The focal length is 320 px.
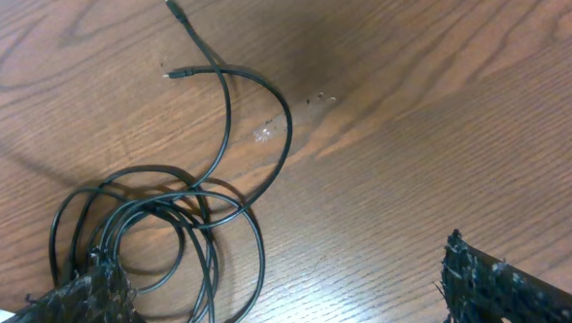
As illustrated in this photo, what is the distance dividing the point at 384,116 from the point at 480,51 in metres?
0.10

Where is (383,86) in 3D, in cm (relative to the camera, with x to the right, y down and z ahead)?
(8.7, -6.7, 28.6)

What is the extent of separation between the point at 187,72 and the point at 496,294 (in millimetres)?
307

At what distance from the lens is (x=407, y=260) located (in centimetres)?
26.7

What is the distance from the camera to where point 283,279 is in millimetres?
280

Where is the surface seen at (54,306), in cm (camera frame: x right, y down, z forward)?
(-5.0, 3.1, 6.5)

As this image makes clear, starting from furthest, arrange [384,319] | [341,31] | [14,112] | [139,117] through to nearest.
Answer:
[14,112]
[139,117]
[341,31]
[384,319]

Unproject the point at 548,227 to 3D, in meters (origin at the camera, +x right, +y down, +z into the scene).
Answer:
(0.209, 0.052, 0.254)

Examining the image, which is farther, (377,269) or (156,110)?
(156,110)

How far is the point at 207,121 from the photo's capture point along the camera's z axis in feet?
1.00

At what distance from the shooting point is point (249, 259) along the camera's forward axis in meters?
0.29

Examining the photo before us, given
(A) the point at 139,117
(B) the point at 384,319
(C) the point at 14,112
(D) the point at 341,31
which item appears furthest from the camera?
(C) the point at 14,112

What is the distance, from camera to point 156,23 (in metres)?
0.33

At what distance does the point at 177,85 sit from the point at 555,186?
0.34 meters

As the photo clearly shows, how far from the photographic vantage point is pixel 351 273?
27.2 cm

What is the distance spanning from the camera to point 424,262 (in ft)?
0.87

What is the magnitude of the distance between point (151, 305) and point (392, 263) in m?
0.23

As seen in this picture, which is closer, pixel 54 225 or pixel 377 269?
pixel 377 269

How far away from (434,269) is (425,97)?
0.15 m

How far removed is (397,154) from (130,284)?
0.28 metres

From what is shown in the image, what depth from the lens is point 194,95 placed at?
311 mm

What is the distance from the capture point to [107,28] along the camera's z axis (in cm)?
33.5

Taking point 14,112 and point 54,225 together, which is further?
point 14,112
